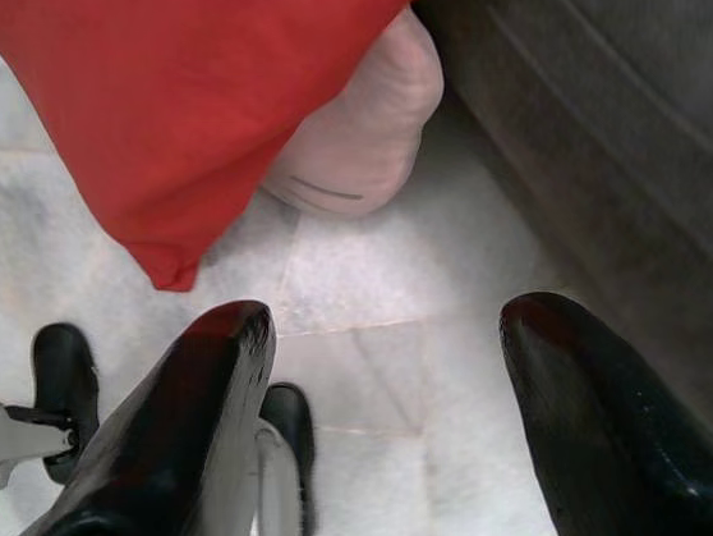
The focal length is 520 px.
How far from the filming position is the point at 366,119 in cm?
37.4

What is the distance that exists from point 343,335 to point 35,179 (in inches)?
17.23

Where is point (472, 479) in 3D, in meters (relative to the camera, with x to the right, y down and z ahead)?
(0.135, 0.247, 0.609)

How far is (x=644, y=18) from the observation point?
0.776 ft

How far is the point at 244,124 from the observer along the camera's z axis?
0.320 metres

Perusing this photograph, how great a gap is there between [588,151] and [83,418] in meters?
0.592

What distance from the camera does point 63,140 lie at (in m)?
0.493

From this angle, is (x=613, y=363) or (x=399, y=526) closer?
(x=613, y=363)

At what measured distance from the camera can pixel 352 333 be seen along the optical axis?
623 millimetres

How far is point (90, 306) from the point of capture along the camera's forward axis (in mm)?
638

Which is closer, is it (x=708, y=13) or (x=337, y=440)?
(x=708, y=13)

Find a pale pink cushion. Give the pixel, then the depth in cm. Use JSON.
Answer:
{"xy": [358, 133], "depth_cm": 39.2}

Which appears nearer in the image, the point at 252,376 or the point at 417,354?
the point at 252,376

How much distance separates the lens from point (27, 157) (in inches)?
25.53

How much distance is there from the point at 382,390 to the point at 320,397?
75 mm

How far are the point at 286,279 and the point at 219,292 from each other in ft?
0.276

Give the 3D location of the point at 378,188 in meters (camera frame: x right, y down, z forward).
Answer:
(0.021, -0.075, 0.488)

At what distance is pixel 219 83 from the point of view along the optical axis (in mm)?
299
